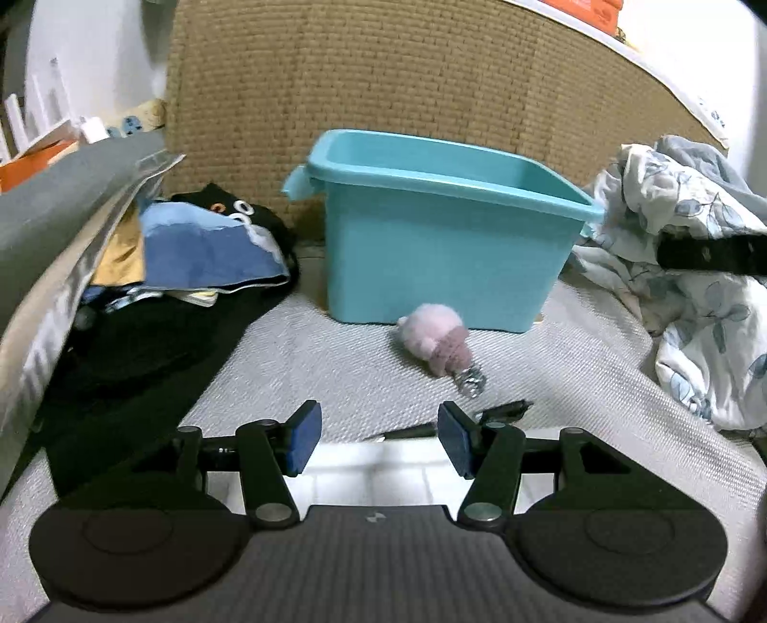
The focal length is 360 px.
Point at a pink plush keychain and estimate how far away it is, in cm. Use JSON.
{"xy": [435, 334], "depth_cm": 27.7}
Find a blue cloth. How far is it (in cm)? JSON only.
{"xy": [195, 247], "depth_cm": 30.8}
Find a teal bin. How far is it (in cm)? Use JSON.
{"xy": [467, 228], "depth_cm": 27.3}
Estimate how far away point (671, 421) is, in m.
0.251
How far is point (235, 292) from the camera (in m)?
0.314
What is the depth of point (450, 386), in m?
0.285
